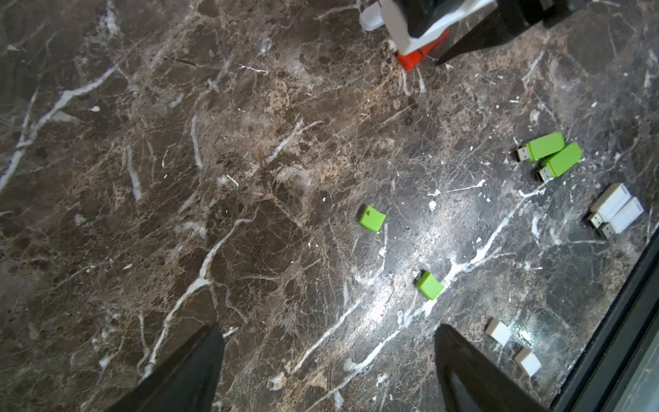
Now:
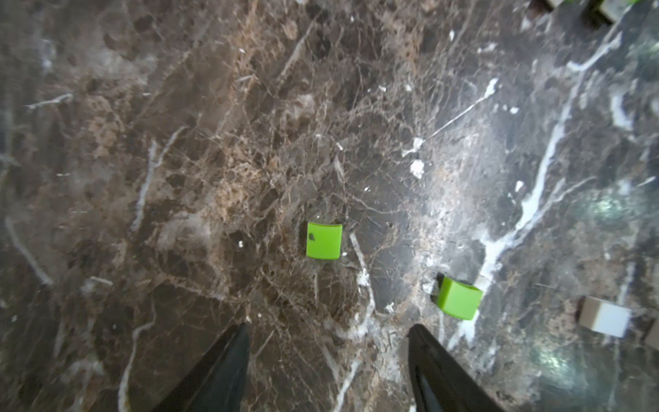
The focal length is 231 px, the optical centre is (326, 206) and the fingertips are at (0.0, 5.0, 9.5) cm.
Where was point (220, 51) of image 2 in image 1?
[357, 94]
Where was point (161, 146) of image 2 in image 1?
[304, 124]
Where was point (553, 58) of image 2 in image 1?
[513, 184]
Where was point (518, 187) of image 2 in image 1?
[477, 240]
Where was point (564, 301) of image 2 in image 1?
[481, 316]
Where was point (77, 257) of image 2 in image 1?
[224, 159]
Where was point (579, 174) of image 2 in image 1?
[508, 248]
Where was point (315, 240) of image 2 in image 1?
[369, 216]
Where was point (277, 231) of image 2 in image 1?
[347, 202]
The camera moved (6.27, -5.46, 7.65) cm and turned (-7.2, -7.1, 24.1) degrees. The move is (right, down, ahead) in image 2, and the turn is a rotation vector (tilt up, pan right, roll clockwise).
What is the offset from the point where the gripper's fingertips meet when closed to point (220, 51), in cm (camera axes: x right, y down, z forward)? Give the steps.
In image 1: (357, 94)
Lens distortion: small
Without the rotation = (357, 94) rotated by (7.2, 7.1, -24.1) degrees = (330, 45)
Shift in x = 330 - 220 = 110 px
Pixels from centre = 330 - 326 = 4 px
Depth = (focal length × move right - pixels from centre × move ahead) / shift = (231 × 6.27 - 4 × 7.65) / 110 = (1448.37 - 30.6) / 110 = 1417.77 / 110 = 12.9 cm
Right of the camera ≈ -5.9 cm
Down from the camera ≈ -8.1 cm
From the fingertips = (right, down, depth) - fingertips = (-5.9, -8.1, 12.9) - (0.0, 5.0, 9.5) = (-5.9, -13.1, 3.4) cm
Between the fingers? no
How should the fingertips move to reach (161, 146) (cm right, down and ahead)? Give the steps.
In image 1: (304, 124)
Lens distortion: small
Without the rotation = (304, 124) rotated by (7.2, 7.1, -24.1) degrees = (293, 103)
Shift in x = 293 - 161 = 132 px
Pixels from centre = 293 - 326 = -33 px
Depth = (focal length × move right - pixels from centre × move ahead) / shift = (231 × 6.27 - (-33) × 7.65) / 132 = (1448.37 - (-252.45)) / 132 = 1700.82 / 132 = 12.9 cm
Right of the camera ≈ -9.2 cm
Down from the camera ≈ -3.1 cm
From the fingertips = (right, down, depth) - fingertips = (-9.2, -3.1, 12.9) - (0.0, 5.0, 9.5) = (-9.2, -8.1, 3.4) cm
Between the fingers? no
